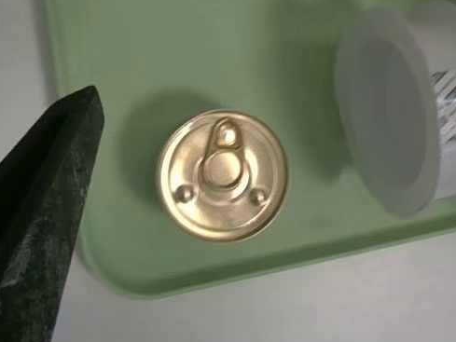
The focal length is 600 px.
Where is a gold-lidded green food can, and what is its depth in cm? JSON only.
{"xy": [224, 161], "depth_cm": 29.6}
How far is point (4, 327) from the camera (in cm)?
7.4
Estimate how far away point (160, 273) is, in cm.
32.1
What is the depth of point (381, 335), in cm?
36.2
